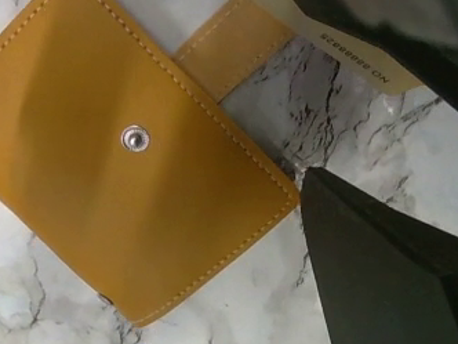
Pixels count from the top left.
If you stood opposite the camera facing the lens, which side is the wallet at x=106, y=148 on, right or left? right
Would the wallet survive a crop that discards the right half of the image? yes
